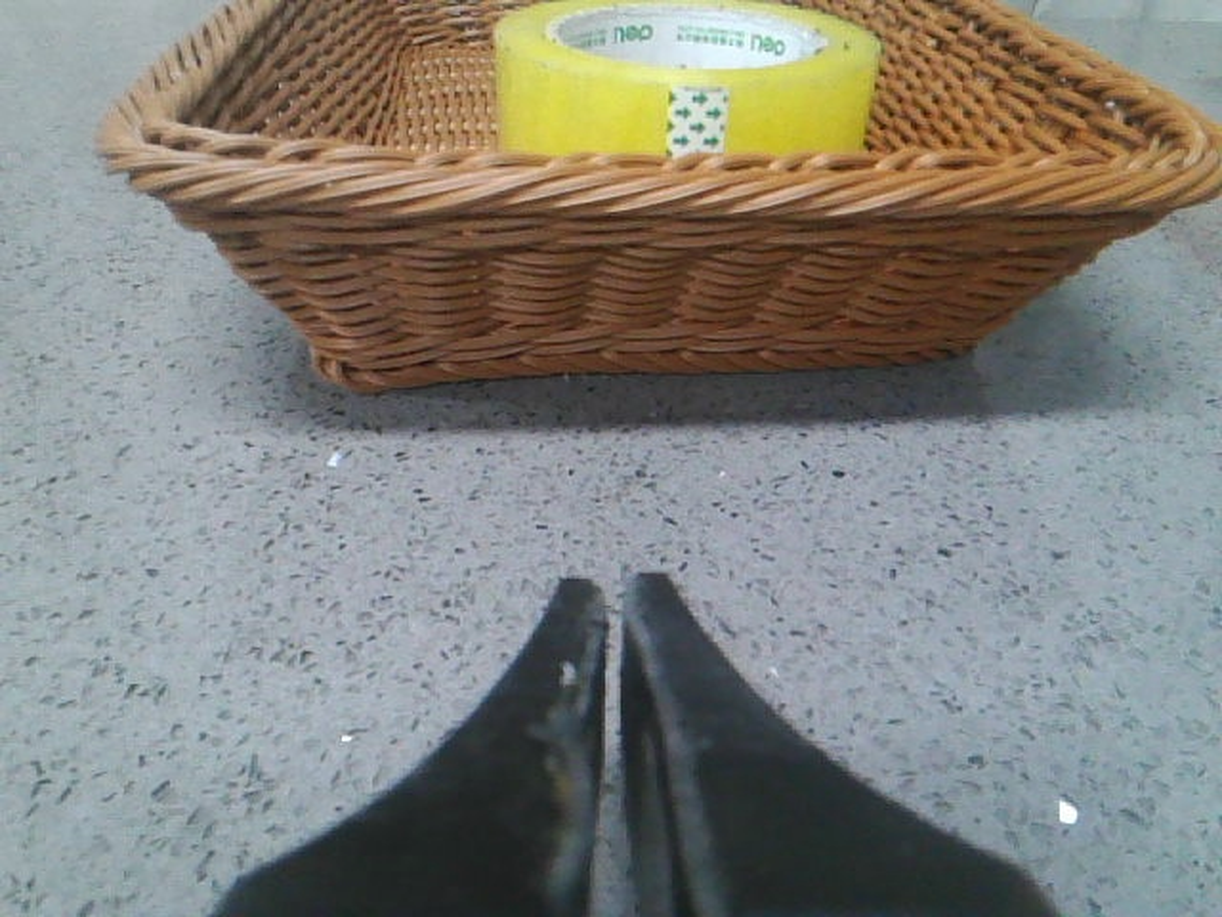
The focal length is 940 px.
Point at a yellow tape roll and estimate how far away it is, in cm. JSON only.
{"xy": [686, 79], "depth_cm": 23.4}
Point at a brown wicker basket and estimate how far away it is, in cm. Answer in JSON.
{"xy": [650, 266], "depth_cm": 20.2}
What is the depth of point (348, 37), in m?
0.365
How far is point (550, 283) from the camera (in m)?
0.206
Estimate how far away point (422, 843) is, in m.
0.058
